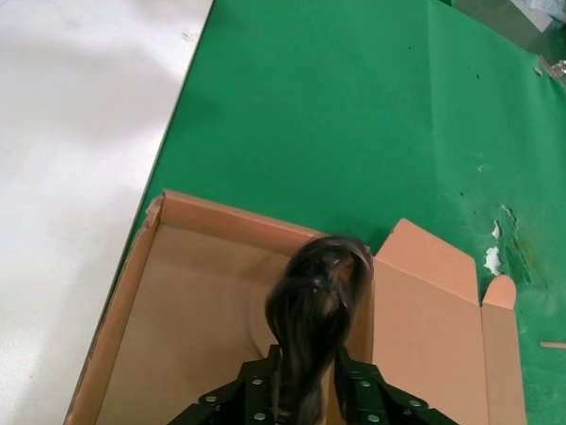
Report the depth value at pixel column 428, row 43. [mm]
536
If you measured from the camera, would pixel column 93, row 278 or pixel column 357, row 194 be closer?
pixel column 93, row 278
Check whether the distance from the camera to pixel column 288, row 201 is below 200 millimeters. (yes/no)
No
What's the z-distance of pixel column 554, row 35 from the camera? [mm]
2352
please estimate depth for pixel column 91, row 230
[mm]
284
From the camera, how far is pixel column 505, row 46? [mm]
611
